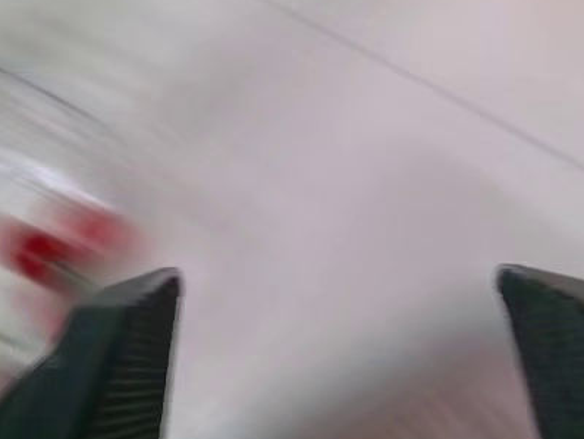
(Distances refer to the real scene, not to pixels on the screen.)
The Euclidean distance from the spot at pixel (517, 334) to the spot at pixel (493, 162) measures 18.2 centimetres.
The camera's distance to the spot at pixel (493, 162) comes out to 26.5 centimetres.
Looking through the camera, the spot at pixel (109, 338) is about 6.9 centimetres away.
